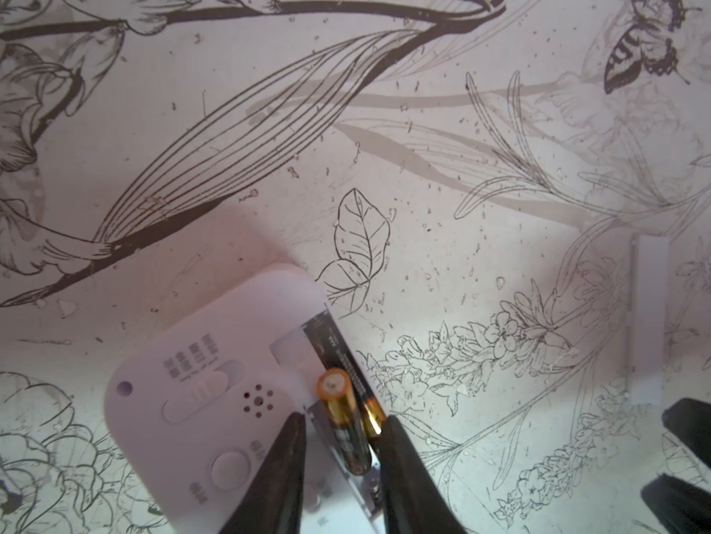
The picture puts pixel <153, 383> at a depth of 88 mm.
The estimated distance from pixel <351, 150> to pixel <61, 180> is 125 mm.
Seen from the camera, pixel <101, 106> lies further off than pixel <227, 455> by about 29 mm.
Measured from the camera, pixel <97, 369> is 125 mm away.
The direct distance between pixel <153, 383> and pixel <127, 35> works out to 137 mm.
